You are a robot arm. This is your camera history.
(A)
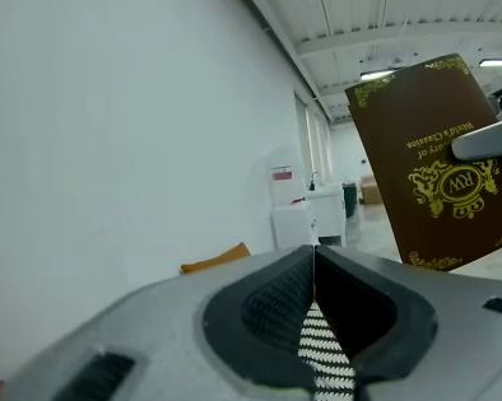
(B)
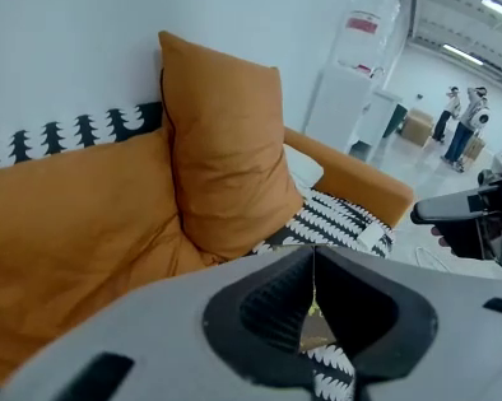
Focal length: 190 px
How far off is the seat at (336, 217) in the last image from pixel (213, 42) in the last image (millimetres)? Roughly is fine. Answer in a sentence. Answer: As the crow flies, pixel (213, 42) in the last image to the seat at (336, 217) in the last image is 663 millimeters.
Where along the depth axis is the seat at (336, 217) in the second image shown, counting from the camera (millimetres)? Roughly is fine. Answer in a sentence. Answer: Seen from the camera, the seat at (336, 217) in the second image shown lies at a depth of 618 millimeters.
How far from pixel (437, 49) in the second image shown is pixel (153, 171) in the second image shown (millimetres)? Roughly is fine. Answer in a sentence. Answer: The real-world distance between pixel (153, 171) in the second image shown and pixel (437, 49) in the second image shown is approximately 6366 millimeters.
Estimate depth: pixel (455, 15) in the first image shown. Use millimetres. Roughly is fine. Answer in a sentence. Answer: The estimated depth of pixel (455, 15) in the first image shown from the camera is 712 millimeters.
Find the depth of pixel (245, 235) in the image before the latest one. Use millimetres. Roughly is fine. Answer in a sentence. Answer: The camera depth at pixel (245, 235) in the image before the latest one is 1273 millimeters.
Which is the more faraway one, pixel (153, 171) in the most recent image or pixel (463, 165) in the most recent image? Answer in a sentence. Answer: Of pixel (153, 171) in the most recent image and pixel (463, 165) in the most recent image, the one with the larger depth is pixel (463, 165) in the most recent image.
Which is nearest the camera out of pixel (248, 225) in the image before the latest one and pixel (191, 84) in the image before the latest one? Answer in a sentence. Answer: Pixel (248, 225) in the image before the latest one and pixel (191, 84) in the image before the latest one differ in depth, and the closer of them is pixel (191, 84) in the image before the latest one.
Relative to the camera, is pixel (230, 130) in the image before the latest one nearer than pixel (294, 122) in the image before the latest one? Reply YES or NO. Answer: YES
